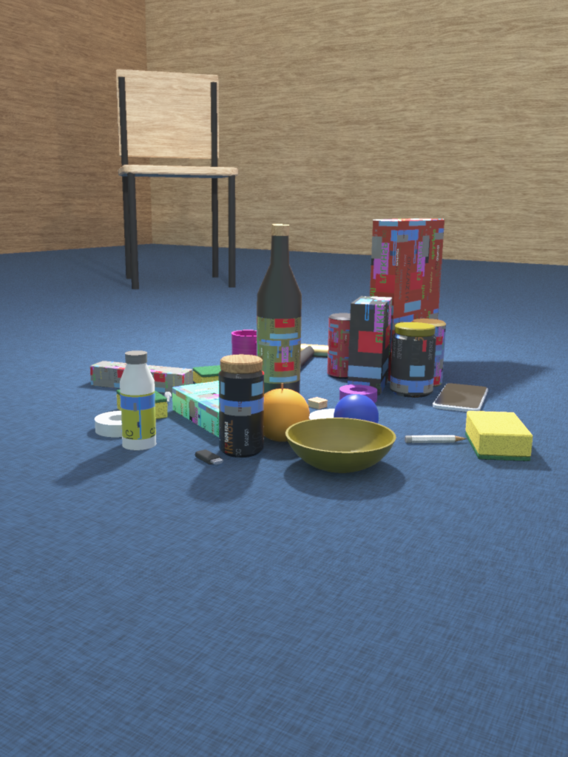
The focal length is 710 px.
Q: does the phone near (461, 398) sit further than 8.5 feet away from the lens
1. Yes 2. No
A: 2.
Q: How much extra depth does the box near (370, 341) have over the spot at pixel (346, 437)?
1. 0.9 feet 2. 0.4 feet
A: 1.
Q: The block near (317, 403) is further than the sponge near (498, 436) by how much?
1. 0.8 feet 2. 0.2 feet 3. 0.1 feet 4. 0.4 feet
A: 1.
